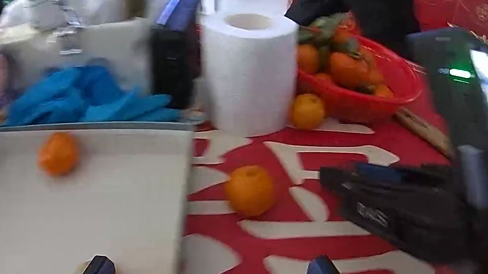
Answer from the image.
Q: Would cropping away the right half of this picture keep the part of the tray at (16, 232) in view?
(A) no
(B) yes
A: (B) yes
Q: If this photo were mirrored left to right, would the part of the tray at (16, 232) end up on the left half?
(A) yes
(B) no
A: (B) no
